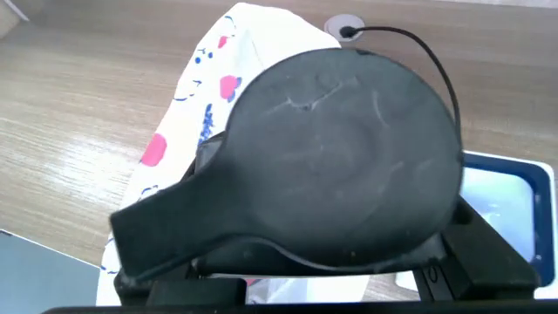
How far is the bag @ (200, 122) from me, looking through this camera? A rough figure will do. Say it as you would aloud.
Twenty centimetres
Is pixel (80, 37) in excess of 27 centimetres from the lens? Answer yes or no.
Yes
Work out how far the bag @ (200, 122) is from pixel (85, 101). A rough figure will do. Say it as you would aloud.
Thirty-two centimetres
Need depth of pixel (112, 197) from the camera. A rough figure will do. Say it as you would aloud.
Thirty-three centimetres
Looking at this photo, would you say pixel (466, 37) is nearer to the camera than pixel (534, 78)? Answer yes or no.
No
